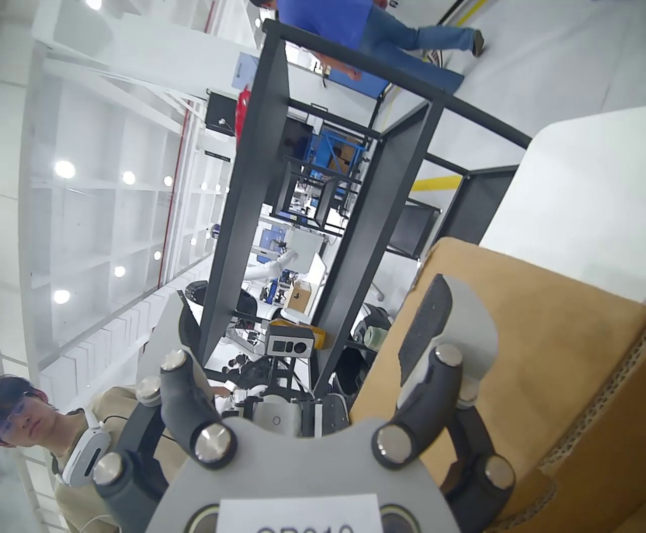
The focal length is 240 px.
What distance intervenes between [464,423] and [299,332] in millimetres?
272

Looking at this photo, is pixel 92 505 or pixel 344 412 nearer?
pixel 344 412

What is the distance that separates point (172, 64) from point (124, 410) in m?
3.806

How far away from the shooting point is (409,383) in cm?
7.8

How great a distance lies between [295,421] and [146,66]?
167.69 inches

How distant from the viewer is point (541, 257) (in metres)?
0.289

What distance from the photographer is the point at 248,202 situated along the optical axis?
1.854 ft

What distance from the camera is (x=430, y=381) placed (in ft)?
0.225

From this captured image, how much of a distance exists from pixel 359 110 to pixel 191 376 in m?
3.758

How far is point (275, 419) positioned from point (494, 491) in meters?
0.258

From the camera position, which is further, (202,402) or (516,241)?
(516,241)

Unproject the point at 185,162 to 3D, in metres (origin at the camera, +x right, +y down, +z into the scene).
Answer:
(-2.525, -2.042, 4.617)

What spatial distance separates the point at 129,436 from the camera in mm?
68

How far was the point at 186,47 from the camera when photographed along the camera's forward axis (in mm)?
2736

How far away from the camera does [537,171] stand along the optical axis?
1.057ft

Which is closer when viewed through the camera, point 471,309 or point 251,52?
point 471,309

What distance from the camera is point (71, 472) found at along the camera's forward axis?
0.600 m

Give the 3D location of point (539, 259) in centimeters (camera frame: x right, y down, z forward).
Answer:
(28.3, -1.2, 29.1)

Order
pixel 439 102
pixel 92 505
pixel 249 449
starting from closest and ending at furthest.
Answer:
pixel 249 449
pixel 439 102
pixel 92 505

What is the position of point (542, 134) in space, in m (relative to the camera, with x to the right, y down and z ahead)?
(0.333, -0.198, 0.324)

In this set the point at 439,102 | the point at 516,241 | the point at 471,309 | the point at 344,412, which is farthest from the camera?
the point at 439,102

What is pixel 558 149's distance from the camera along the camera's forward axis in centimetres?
29.6

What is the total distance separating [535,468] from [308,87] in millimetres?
3799
